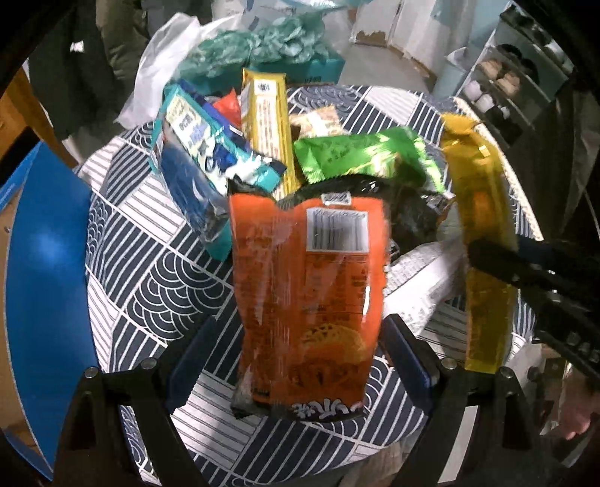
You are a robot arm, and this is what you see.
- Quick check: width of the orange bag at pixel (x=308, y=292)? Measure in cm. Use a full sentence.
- A gripper closing on the orange bag at pixel (x=308, y=292) needs an opening of about 7.5 centimetres.
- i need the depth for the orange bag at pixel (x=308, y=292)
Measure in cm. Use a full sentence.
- The orange bag at pixel (x=308, y=292) appears at a camera distance of 10.8 centimetres.
